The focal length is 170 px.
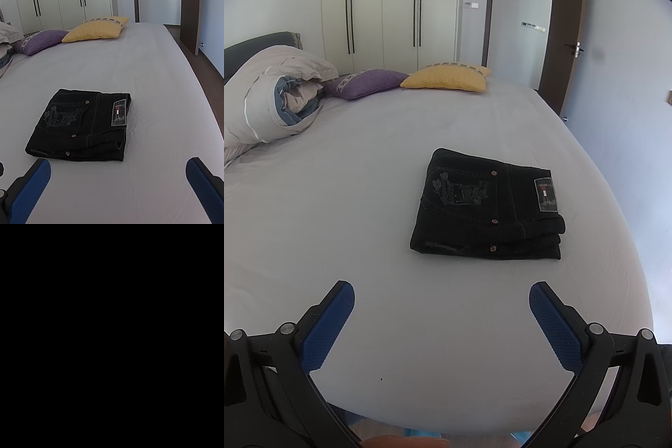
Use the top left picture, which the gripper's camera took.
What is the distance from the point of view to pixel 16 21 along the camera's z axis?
2.343m

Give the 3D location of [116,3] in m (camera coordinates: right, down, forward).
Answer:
(0.063, -1.899, 2.440)

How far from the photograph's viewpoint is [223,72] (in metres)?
1.577

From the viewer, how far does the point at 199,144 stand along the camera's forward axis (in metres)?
0.382

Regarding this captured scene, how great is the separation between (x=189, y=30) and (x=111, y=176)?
8.946 ft

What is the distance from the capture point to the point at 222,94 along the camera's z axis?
151.1cm

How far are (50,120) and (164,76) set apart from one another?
18.51 inches

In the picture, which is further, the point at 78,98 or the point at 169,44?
the point at 169,44

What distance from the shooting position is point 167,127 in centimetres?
43.9

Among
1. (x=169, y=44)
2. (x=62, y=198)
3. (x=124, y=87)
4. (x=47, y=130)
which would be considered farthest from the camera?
(x=169, y=44)

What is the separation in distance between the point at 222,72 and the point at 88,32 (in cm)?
155.9

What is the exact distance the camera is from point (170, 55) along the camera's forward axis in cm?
81.0

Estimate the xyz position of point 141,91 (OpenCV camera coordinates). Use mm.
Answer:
(103, -74, 576)

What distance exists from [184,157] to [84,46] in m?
0.945

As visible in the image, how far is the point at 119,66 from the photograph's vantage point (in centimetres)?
73.7

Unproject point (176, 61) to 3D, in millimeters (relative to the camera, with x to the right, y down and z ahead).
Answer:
(324, -254, 757)

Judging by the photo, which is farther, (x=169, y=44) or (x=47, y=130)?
(x=169, y=44)

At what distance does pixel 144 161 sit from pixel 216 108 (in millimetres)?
1365

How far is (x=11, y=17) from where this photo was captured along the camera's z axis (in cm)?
221.3

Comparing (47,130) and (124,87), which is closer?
(47,130)

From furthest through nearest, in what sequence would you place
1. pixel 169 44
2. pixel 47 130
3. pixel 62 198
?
1. pixel 169 44
2. pixel 47 130
3. pixel 62 198

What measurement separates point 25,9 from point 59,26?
821 millimetres

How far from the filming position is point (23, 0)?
2.187 m
